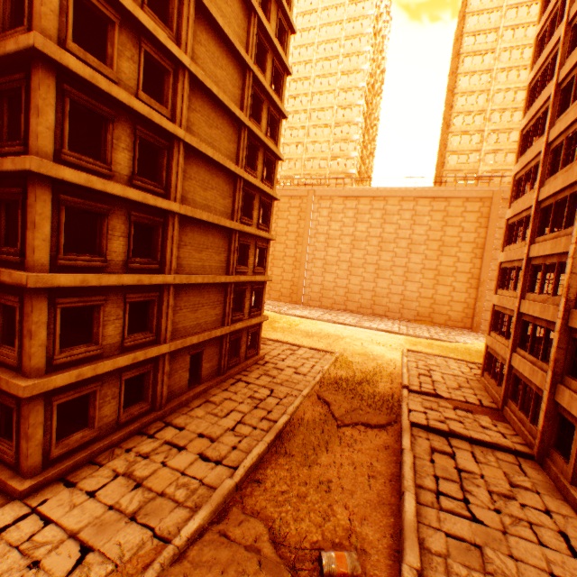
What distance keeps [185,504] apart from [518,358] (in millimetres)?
16840

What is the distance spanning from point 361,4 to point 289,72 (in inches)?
1876

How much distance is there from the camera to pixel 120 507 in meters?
8.34

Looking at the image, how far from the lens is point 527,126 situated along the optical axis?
18.8m

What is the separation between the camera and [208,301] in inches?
629

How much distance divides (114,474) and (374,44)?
2868 inches

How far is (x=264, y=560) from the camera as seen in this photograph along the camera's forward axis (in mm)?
6879

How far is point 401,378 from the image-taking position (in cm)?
2016

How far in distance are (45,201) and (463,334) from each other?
1563 inches

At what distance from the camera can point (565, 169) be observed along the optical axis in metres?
13.3

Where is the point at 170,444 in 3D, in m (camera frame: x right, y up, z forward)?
(-4.65, -6.18, 11.39)

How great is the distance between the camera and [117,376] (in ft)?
36.7

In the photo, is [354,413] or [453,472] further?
[354,413]

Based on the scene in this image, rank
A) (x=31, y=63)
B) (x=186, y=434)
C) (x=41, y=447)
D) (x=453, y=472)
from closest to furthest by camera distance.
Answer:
(x=31, y=63), (x=41, y=447), (x=453, y=472), (x=186, y=434)

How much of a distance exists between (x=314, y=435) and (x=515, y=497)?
24.1 ft

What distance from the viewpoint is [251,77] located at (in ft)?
55.1

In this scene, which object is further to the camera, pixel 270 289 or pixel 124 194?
pixel 270 289

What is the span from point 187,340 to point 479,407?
17.0 meters

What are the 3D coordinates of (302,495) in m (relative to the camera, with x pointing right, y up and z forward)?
(0.46, -6.78, 9.45)

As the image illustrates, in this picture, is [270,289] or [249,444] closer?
[249,444]

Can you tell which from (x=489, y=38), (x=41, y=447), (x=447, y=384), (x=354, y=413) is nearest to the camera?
(x=41, y=447)

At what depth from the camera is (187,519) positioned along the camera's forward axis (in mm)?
8234

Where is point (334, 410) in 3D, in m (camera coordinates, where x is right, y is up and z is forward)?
(2.41, -6.34, 14.98)
